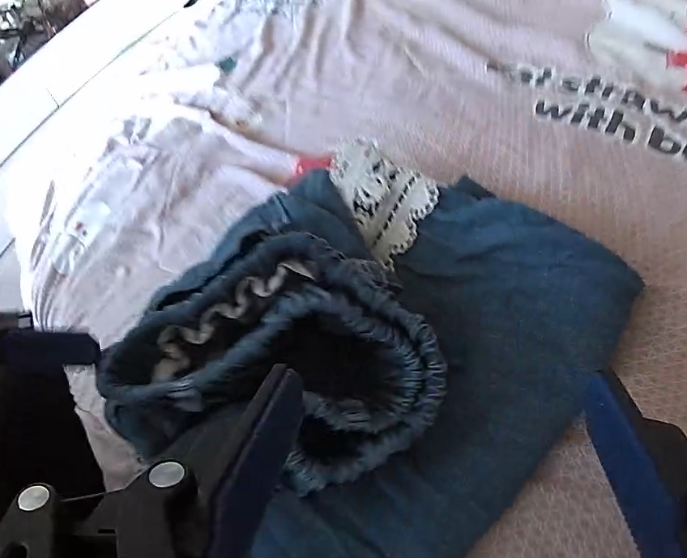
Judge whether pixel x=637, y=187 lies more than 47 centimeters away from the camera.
No.
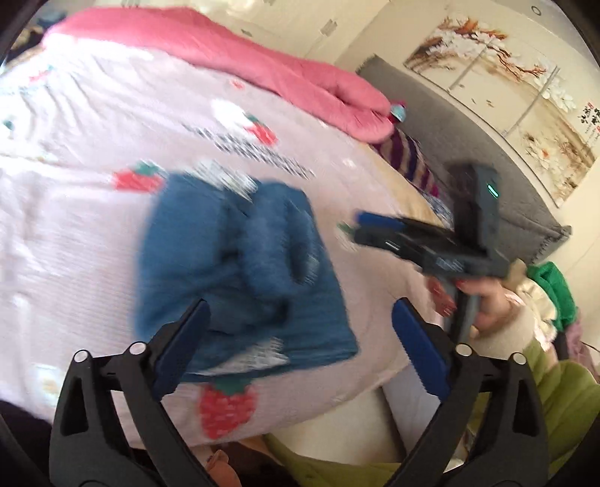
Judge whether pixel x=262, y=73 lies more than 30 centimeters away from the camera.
Yes.
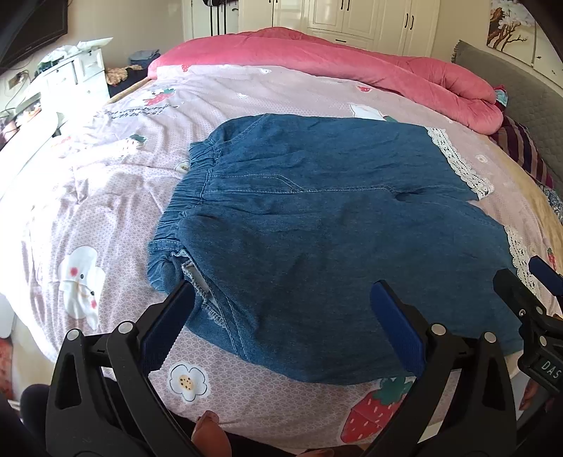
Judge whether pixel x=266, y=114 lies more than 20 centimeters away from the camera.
Yes.
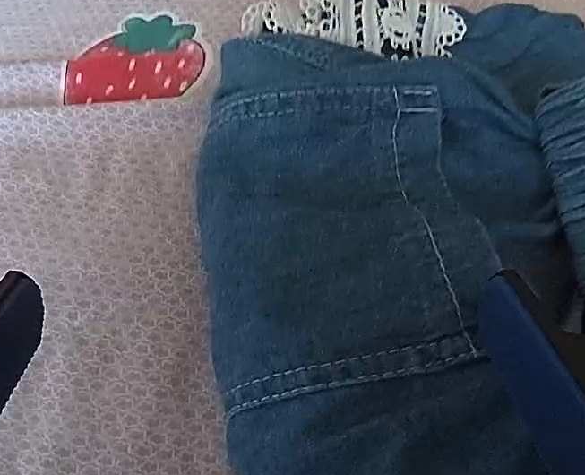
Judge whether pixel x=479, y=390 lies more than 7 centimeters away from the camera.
Yes.
